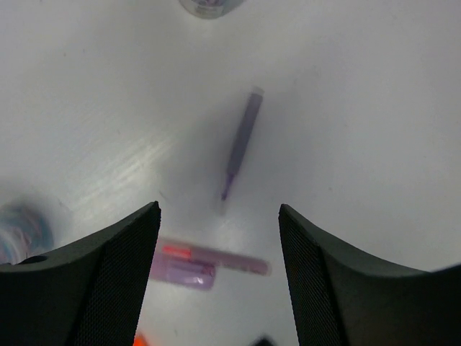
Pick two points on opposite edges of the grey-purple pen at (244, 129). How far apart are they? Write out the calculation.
Real span: about 10.5 cm
Edge pixels: (221, 199), (258, 90)
Span in the image = sqrt((258 - 221)^2 + (199 - 90)^2) = 115 px
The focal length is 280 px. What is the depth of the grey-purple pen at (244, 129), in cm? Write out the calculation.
Distance = focal length * real span / span in the image = 280 * 10.5 / 115 = 25.6 cm
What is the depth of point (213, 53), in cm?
24.6
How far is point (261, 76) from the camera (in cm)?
25.4
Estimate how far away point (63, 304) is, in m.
0.06
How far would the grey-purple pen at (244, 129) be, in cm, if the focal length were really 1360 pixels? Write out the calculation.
Distance = focal length * real span / span in the image = 1360 * 10.5 / 115 = 124.2 cm
